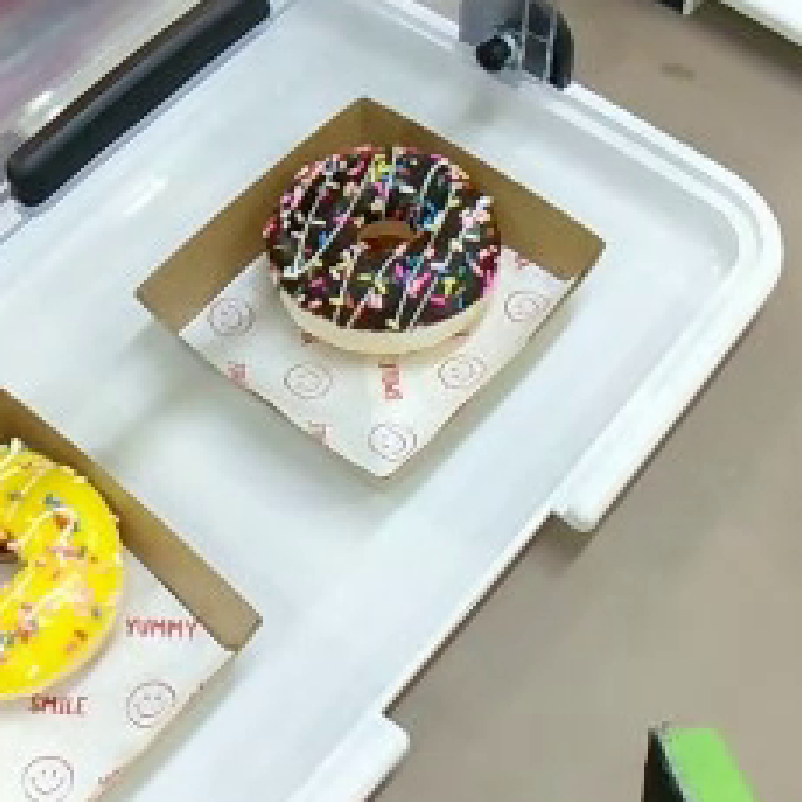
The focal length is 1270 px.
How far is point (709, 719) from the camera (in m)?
0.429
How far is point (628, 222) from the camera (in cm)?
52.9
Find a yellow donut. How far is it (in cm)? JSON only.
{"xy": [8, 642], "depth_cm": 42.1}
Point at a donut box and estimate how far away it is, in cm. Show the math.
Pixel: (369, 411)
Endpoints: (246, 190), (512, 378)
Size in pixels = √((512 - 246)² + (378 - 190)²) = 326 px
Physical size ≈ 13.3 cm
Distance from the camera = focal length · physical size / size in pixels = 1270 · 13.3 / 326 = 51.8 cm
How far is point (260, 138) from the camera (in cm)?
56.7
